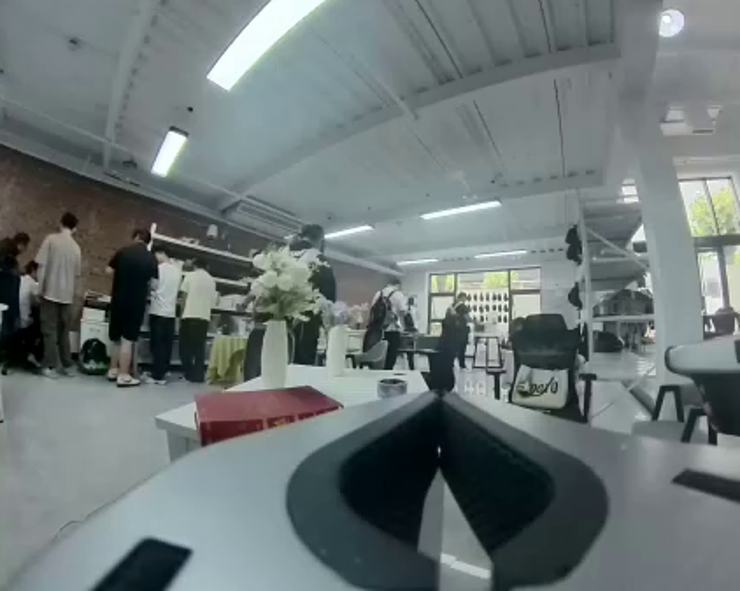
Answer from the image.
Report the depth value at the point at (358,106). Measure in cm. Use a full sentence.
From where the picture was taken, the point at (358,106) is about 214.6 cm away.

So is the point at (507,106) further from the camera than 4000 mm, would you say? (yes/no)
no

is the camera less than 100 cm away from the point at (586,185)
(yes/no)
no

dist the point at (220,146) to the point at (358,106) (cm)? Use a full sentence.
The point at (220,146) and the point at (358,106) sit about 192.5 cm from each other.

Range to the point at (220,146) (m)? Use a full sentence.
In camera coordinates, the point at (220,146) has a depth of 2.923 m.

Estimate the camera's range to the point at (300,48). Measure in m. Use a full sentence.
The point at (300,48) sits 1.549 m from the camera.

